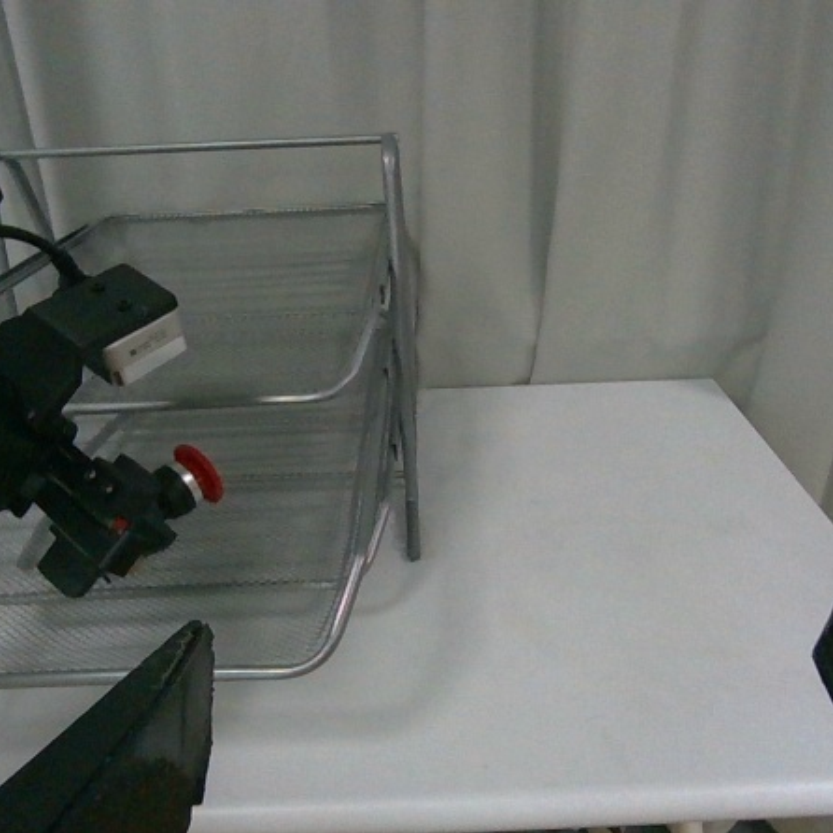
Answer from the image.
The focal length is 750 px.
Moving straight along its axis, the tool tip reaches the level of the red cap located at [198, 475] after 24.2 cm.
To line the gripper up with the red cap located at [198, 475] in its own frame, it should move 12.3 cm left and 12.5 cm down.
